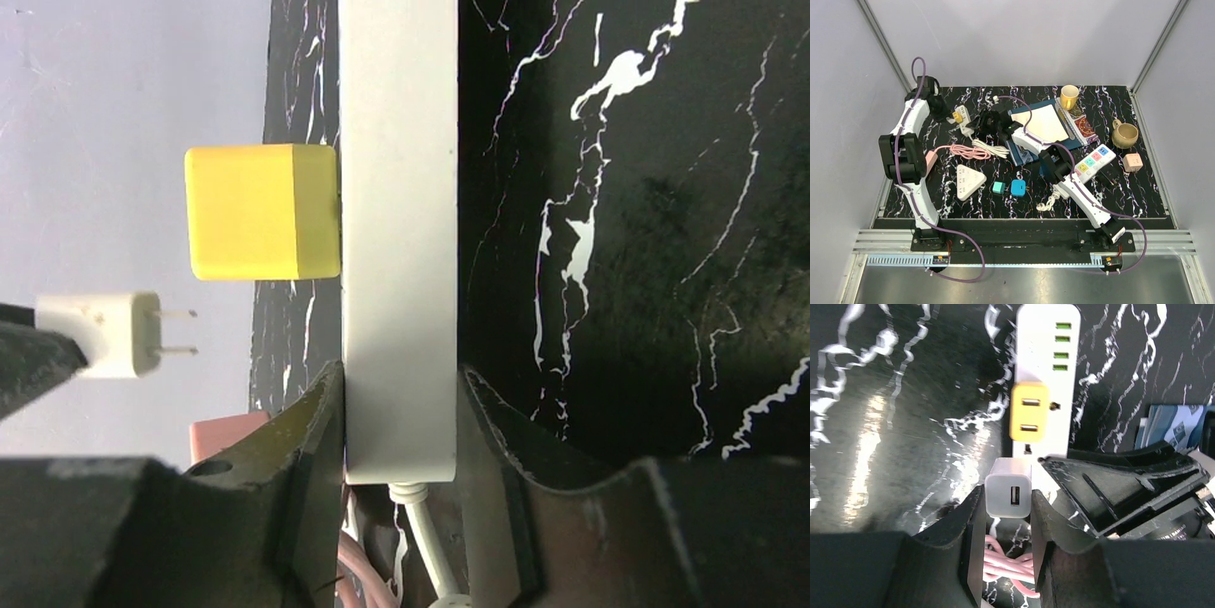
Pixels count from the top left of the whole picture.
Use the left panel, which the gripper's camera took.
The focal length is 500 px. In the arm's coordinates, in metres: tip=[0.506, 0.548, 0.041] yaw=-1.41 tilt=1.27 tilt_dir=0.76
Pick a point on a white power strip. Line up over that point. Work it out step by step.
White power strip: at (399, 190)
Where the gripper would land: (469, 370)
Gap right in the picture ≈ 0.020 m (measured parallel to the ground, though from here the point appears left of the landing spot)
Gap up in the picture ≈ 0.049 m
Picture right, in the arm's axes = (cos(yaw), sin(yaw)) = (cos(-1.41), sin(-1.41)) = (0.160, -0.987)
Picture up, in the arm's axes = (-sin(yaw), cos(yaw)) = (0.987, 0.160)
Move = gap right × picture right + gap up × picture up = 0.020 × (0.160, -0.987) + 0.049 × (0.987, 0.160) = (0.052, -0.012) m
Goal = tip + move = (0.506, 0.548) + (0.052, -0.012) = (0.558, 0.536) m
Distance to move = √(0.052² + (-0.012)²) = 0.053 m
Lined up already (within 0.02 m)? 0.053 ≥ 0.02, so no
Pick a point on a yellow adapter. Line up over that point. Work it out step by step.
Yellow adapter: at (260, 211)
Where the gripper would land: (469, 370)
Gap right in the picture ≈ -0.017 m
Gap up in the picture ≈ 0.048 m
Picture right, in the arm's axes = (cos(yaw), sin(yaw)) = (cos(-1.41), sin(-1.41)) = (0.160, -0.987)
Picture up, in the arm's axes = (-sin(yaw), cos(yaw)) = (0.987, 0.160)
Move = gap right × picture right + gap up × picture up = -0.017 × (0.160, -0.987) + 0.048 × (0.987, 0.160) = (0.045, 0.024) m
Goal = tip + move = (0.506, 0.548) + (0.045, 0.024) = (0.551, 0.572) m
Distance to move = √(0.045² + 0.024²) = 0.051 m
Lined up already (within 0.02 m)? 0.051 ≥ 0.02, so no
